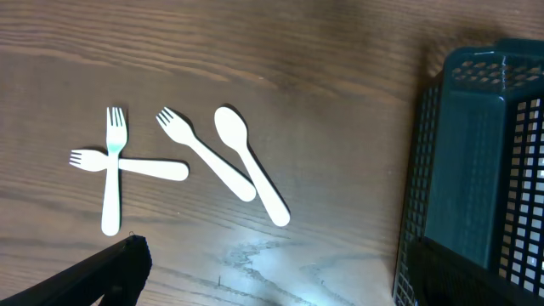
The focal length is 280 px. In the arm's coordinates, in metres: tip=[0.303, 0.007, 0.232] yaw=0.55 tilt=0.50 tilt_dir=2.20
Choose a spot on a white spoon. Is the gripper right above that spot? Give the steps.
White spoon: pixel (231, 127)
Spot straight below the gripper: (282, 190)
Offset right in the image ~ -0.063 m
Offset up in the image ~ 0.076 m
Image right, in the arm's axes = (cos(yaw), sin(yaw)) = (cos(0.55), sin(0.55)) = (0.853, 0.523)
Image up, in the arm's axes = (-sin(yaw), cos(yaw)) = (-0.523, 0.853)
Move = offset right * image right + offset up * image up = -0.063 * (0.853, 0.523) + 0.076 * (-0.523, 0.853) = (-0.093, 0.032) m
Goal = tip + move = (0.303, 0.007) + (-0.093, 0.032) = (0.210, 0.039) m
Distance to move = sqrt((-0.093)**2 + 0.032**2) = 0.098 m
Lined up (within 0.02 m)? 0.098 >= 0.02, so no
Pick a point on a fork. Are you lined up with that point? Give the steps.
Fork: pixel (116, 132)
Spot straight below the gripper: (282, 190)
Offset right in the image ~ -0.212 m
Offset up in the image ~ 0.071 m
Image right, in the arm's axes = (cos(yaw), sin(yaw)) = (cos(0.55), sin(0.55)) = (0.853, 0.523)
Image up, in the arm's axes = (-sin(yaw), cos(yaw)) = (-0.523, 0.853)
Move = offset right * image right + offset up * image up = -0.212 * (0.853, 0.523) + 0.071 * (-0.523, 0.853) = (-0.218, -0.050) m
Goal = tip + move = (0.303, 0.007) + (-0.218, -0.050) = (0.085, -0.043) m
Distance to move = sqrt((-0.218)**2 + (-0.050)**2) = 0.224 m
Lined up (within 0.02 m)? 0.224 >= 0.02, so no
